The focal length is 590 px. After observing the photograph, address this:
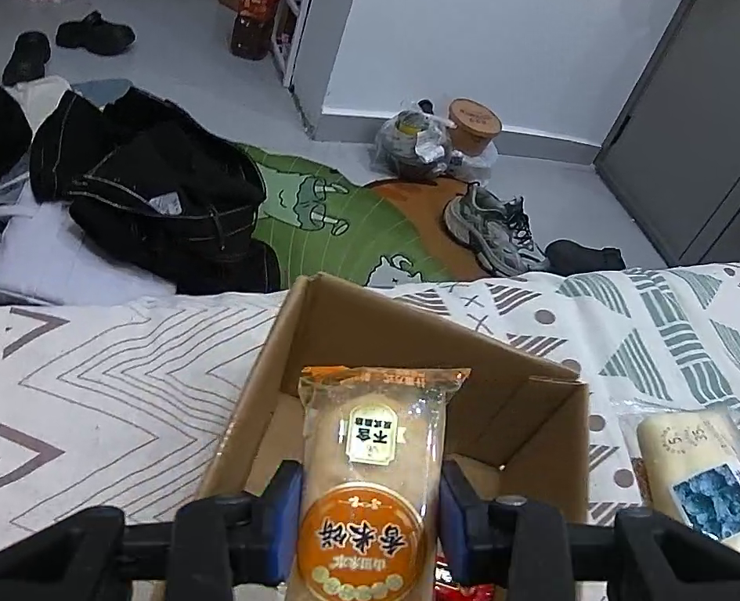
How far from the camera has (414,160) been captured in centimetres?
126.2

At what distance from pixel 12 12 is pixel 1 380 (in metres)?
1.874

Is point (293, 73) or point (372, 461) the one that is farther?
point (293, 73)

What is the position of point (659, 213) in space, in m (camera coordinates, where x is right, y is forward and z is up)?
(0.822, 1.500, 0.257)

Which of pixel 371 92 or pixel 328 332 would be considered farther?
pixel 371 92

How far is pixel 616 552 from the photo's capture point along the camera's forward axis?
0.284 feet

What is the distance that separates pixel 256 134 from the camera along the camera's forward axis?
132.0 centimetres

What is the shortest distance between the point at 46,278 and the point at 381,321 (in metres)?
0.618

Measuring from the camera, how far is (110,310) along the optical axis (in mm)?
324

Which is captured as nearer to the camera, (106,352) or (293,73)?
(106,352)

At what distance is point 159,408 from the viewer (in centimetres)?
29.5

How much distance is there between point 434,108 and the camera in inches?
55.08

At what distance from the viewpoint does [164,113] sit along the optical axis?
0.889 m

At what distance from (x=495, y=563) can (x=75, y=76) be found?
62.29 inches

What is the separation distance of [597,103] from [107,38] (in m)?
1.391

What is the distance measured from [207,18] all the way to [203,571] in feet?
6.424

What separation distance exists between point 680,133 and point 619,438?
1.354 meters

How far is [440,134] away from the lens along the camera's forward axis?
4.132 ft

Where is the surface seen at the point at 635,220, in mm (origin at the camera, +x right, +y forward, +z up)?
(777, 1575, 243)

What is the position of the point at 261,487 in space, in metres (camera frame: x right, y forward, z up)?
(-0.056, 0.286, -0.096)

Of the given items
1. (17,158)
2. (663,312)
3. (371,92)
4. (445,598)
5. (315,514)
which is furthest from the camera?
(371,92)

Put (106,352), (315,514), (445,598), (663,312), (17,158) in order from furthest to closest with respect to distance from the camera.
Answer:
1. (17,158)
2. (663,312)
3. (106,352)
4. (445,598)
5. (315,514)

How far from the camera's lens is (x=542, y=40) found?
4.329ft
